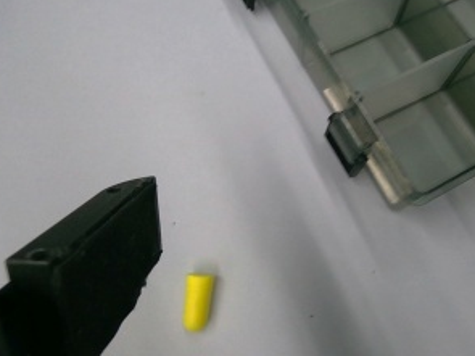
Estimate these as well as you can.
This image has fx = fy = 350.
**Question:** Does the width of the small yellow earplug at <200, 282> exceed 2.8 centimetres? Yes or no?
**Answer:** No

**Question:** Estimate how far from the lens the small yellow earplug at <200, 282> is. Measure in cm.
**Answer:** 15.6 centimetres

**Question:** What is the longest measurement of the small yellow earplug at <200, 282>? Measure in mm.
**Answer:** 24 millimetres

